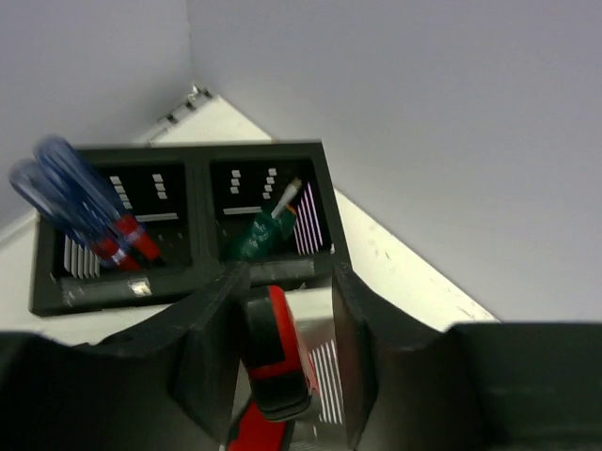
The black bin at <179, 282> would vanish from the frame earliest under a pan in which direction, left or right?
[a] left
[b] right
b
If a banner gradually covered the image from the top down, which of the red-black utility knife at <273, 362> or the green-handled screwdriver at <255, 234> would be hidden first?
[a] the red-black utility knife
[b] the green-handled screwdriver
b
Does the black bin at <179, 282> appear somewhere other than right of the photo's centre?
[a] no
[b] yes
b
